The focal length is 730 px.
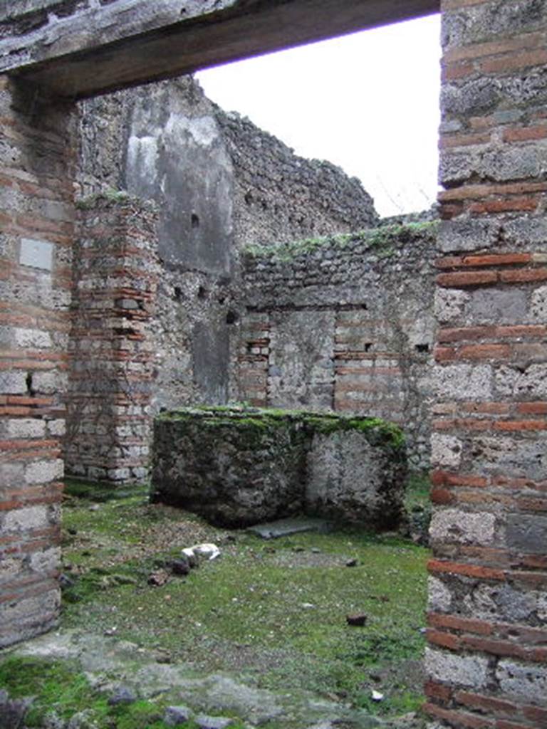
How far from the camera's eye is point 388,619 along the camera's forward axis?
4477 mm

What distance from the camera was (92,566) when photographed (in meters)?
5.30

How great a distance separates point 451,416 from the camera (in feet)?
9.32

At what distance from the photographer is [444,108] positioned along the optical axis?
2900 mm

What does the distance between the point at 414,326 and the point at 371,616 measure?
654 centimetres

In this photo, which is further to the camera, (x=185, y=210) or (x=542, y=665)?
(x=185, y=210)

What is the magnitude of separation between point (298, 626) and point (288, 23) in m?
3.28

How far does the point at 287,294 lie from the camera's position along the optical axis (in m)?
11.8

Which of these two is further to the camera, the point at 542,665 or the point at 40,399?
the point at 40,399

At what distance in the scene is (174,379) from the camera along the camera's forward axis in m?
10.8

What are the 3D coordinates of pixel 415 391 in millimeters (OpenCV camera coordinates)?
(2038, 393, 10477)

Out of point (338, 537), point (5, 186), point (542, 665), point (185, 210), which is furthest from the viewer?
point (185, 210)

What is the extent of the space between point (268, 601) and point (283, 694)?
146cm

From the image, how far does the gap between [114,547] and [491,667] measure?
387 centimetres

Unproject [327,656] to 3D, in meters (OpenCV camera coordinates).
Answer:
(0.28, 1.55, 3.87)

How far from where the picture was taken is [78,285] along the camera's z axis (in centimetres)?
862

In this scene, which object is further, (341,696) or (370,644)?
(370,644)

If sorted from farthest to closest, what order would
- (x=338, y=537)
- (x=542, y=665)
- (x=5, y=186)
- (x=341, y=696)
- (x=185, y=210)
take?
(x=185, y=210) → (x=338, y=537) → (x=5, y=186) → (x=341, y=696) → (x=542, y=665)

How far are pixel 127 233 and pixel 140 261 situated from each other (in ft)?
1.18

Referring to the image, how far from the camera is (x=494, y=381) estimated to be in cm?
276

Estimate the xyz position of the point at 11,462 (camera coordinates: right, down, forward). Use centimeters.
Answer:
(-143, 54, 399)

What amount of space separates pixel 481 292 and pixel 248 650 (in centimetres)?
233

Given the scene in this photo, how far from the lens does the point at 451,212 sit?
9.45 feet
